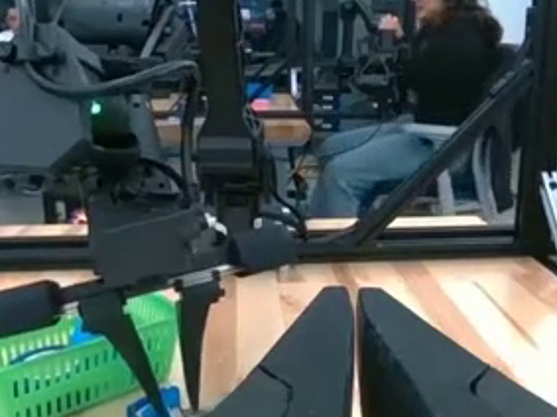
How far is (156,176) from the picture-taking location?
1.303 ft

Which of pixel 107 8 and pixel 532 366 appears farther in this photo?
pixel 532 366

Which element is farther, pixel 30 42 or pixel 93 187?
pixel 93 187

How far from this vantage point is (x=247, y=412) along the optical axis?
0.210 ft

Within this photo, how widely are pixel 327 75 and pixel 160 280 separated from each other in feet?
8.49

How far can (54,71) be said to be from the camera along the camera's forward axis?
0.34 m

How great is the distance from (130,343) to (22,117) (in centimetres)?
14.8

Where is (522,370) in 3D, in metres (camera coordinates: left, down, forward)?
(-0.199, 0.132, 0.514)

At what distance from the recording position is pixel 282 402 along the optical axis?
0.07m

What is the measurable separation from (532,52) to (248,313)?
0.44 metres

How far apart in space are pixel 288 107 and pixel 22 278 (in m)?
1.66

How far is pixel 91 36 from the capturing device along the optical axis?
0.40 metres

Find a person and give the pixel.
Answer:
[441,40]

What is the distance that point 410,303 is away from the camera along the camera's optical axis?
0.64 metres

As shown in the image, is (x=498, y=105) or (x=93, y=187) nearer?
(x=93, y=187)

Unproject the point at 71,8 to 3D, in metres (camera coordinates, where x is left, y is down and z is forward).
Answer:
(0.130, -0.126, 0.403)

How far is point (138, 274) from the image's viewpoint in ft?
1.22

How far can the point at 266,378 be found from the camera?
2.83 inches
